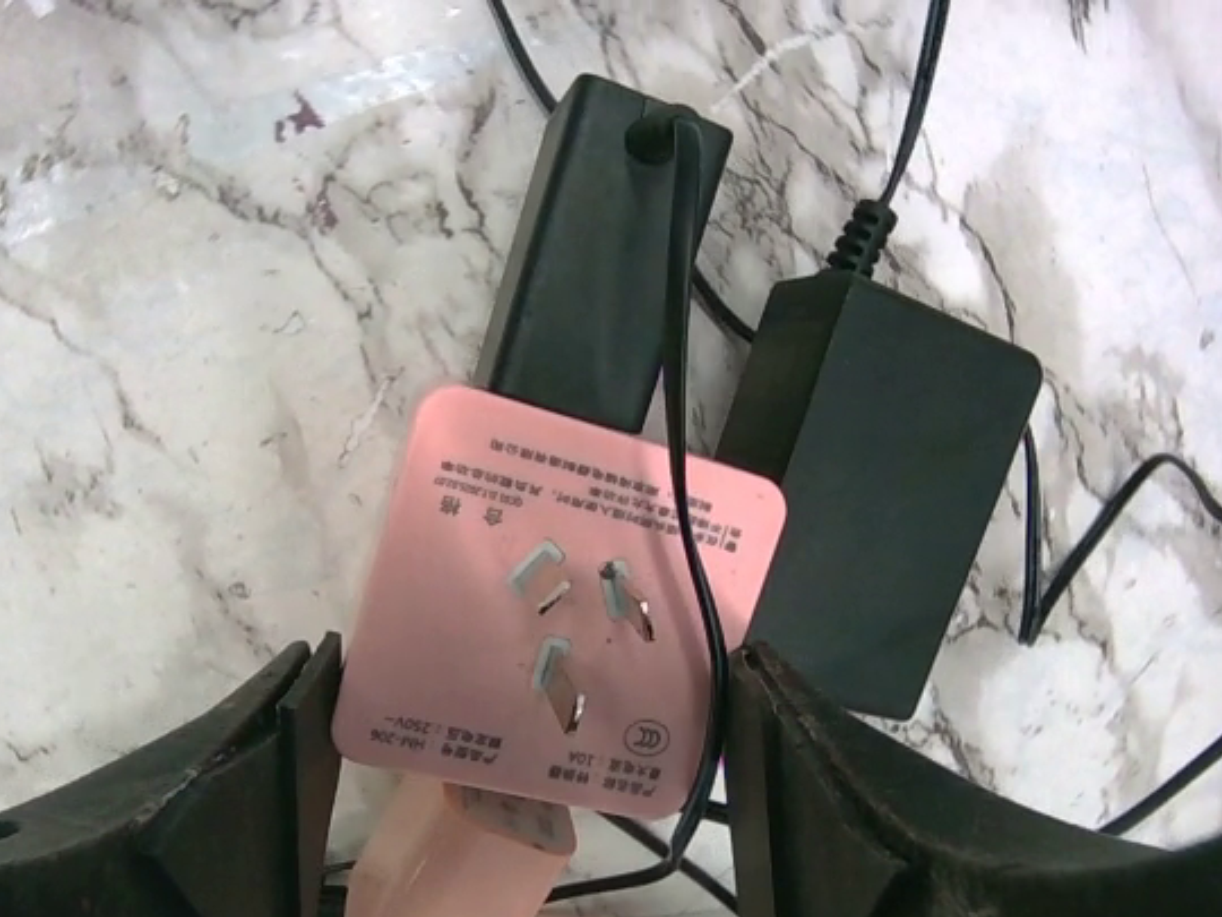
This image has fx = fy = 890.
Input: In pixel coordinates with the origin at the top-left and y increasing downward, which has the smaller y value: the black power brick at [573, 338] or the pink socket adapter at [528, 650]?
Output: the black power brick
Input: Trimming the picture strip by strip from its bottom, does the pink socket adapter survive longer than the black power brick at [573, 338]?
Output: no
